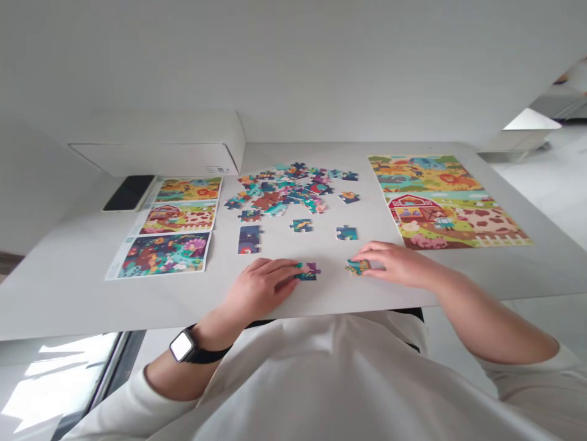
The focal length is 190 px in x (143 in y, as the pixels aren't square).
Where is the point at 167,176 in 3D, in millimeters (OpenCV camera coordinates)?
(-355, -165, 604)

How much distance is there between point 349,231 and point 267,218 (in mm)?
205

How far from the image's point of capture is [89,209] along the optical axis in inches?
21.28

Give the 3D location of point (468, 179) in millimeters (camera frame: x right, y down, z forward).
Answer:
(558, -173, 560)

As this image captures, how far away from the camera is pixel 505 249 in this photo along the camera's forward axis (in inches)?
15.78

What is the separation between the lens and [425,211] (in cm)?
47.8

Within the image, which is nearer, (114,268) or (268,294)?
(268,294)

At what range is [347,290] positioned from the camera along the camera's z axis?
35.7cm

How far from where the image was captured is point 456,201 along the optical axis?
19.61 inches

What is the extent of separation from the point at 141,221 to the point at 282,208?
340 mm

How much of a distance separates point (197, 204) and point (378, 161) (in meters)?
0.577

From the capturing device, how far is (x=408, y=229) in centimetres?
44.5

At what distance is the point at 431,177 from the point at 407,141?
10.87 inches

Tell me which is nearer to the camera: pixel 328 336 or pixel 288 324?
pixel 328 336

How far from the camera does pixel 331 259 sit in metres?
0.401

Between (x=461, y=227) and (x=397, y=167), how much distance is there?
0.313 metres

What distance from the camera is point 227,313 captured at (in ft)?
0.962

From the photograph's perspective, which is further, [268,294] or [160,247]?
[160,247]

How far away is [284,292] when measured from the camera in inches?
13.38

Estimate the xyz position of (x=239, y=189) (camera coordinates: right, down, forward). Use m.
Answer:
(-0.146, -0.111, 0.559)

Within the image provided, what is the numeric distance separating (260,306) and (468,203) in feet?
2.056
